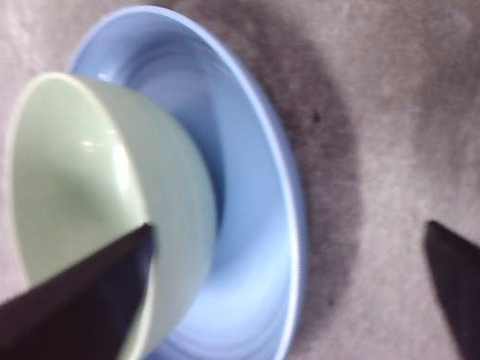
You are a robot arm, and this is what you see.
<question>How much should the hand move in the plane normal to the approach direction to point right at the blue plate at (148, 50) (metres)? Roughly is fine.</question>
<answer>0.08 metres to the left and 0.03 metres up</answer>
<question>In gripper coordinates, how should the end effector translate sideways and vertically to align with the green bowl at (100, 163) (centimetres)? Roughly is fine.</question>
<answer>11 centimetres to the left and 3 centimetres down</answer>
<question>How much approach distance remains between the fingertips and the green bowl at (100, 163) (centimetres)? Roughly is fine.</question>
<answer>Roughly 12 centimetres</answer>
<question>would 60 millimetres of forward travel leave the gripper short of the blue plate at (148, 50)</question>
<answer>Yes</answer>
